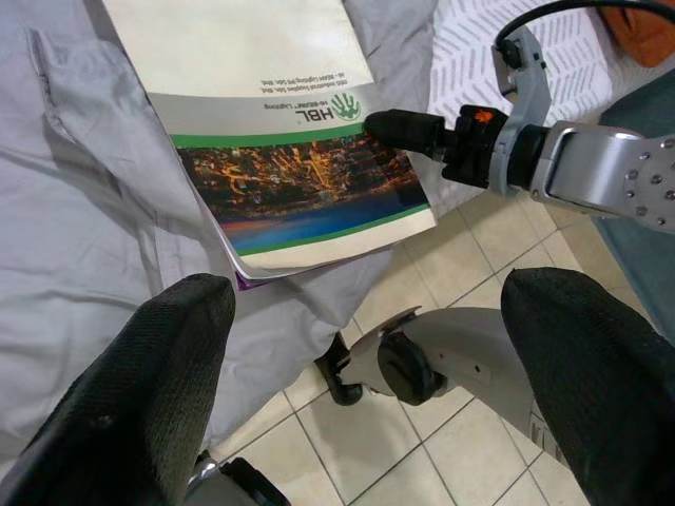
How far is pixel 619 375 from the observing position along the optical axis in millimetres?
64

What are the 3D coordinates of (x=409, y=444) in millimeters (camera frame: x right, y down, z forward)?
(136, 380, 845)

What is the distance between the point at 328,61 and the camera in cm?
32.9

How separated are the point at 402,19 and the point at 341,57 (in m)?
0.07

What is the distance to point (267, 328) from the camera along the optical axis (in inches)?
10.85

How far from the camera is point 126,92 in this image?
0.23 meters

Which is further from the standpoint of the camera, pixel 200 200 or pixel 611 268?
pixel 611 268

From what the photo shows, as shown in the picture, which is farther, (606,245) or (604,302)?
(606,245)

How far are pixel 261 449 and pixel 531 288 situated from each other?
2.524ft

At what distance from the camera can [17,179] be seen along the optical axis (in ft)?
0.82

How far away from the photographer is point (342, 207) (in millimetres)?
285

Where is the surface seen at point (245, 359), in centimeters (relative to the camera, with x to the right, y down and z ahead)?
(-6.1, 6.8, 27.1)

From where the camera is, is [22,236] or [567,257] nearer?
[22,236]

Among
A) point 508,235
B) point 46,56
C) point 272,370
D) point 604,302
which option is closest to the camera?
point 604,302

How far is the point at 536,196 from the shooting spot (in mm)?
285

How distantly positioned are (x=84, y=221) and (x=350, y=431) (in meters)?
0.69

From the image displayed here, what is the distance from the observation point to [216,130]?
0.26 metres

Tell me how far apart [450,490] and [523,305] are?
0.94m

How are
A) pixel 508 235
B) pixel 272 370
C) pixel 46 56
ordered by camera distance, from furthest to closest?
pixel 508 235
pixel 272 370
pixel 46 56

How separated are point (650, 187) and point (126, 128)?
289 millimetres

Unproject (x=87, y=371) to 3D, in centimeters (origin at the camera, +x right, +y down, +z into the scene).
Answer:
(-3.8, 1.8, 6.3)

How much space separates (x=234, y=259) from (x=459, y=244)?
2.609 ft

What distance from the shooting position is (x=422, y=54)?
1.192 feet
